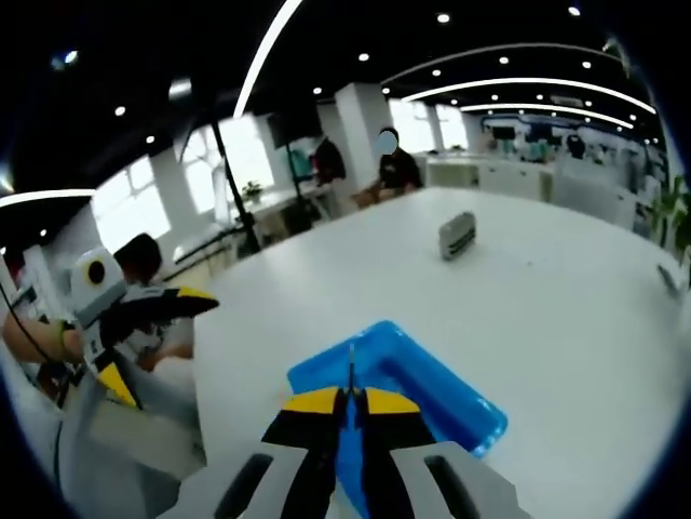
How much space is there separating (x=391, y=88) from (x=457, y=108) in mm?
2448

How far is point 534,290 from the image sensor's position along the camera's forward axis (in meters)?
0.287

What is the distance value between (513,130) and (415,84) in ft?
7.103

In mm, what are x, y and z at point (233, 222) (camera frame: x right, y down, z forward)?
(-404, -186, 718)

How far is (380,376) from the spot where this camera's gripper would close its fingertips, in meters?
0.130

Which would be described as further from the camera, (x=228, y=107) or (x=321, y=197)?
(x=228, y=107)

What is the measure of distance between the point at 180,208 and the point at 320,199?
269.2cm

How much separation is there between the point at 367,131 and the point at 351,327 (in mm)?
3793

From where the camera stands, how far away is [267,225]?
2.517m

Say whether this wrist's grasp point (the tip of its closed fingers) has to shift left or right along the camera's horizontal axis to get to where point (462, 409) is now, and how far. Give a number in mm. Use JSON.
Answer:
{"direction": "right", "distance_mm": 93}

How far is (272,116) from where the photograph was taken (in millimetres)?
1552

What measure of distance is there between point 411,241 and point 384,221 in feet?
0.714

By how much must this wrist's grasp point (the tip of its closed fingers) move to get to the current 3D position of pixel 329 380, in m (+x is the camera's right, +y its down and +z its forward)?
(-0.025, 0.053, 0.108)

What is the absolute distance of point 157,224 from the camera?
288.7 cm

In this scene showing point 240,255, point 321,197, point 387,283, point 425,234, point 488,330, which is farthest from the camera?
point 321,197

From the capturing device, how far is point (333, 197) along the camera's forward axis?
234.5 cm

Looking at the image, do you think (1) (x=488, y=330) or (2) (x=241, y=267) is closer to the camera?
(1) (x=488, y=330)

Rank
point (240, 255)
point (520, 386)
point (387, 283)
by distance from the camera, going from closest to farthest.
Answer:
point (520, 386) → point (387, 283) → point (240, 255)

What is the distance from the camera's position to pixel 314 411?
7.5 cm

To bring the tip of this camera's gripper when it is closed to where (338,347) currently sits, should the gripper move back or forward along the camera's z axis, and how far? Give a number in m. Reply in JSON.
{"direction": "forward", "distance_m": 0.103}

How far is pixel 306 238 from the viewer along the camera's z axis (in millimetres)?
752

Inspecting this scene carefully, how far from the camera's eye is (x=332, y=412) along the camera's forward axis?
2.96 inches

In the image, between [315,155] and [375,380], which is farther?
[315,155]

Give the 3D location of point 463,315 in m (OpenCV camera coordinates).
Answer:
(0.164, 0.057, 0.294)

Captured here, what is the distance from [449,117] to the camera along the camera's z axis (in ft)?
14.880

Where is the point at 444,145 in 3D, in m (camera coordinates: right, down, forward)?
(2.415, -3.285, 4.762)

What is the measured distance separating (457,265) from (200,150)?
4240mm
